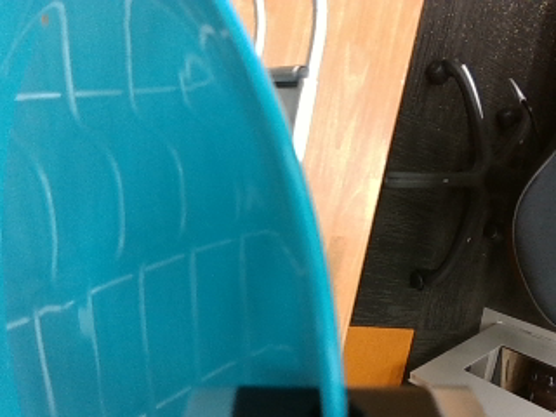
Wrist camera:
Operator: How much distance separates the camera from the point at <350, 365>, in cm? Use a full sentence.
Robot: The point at <350, 365> is at a depth of 146.6 centimetres.
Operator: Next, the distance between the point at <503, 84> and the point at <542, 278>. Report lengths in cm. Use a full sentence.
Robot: The point at <503, 84> and the point at <542, 278> sit about 74.3 centimetres from each other.
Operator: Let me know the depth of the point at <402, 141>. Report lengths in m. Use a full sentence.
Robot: Seen from the camera, the point at <402, 141> lies at a depth of 1.428 metres.
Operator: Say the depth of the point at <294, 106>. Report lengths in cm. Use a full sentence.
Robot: From where the picture was taken, the point at <294, 106> is about 19.4 centimetres away.
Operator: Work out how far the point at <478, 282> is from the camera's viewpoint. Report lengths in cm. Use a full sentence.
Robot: The z-distance from the camera to the point at <478, 282> is 173.4 centimetres.
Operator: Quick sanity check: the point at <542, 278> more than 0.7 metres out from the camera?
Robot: yes
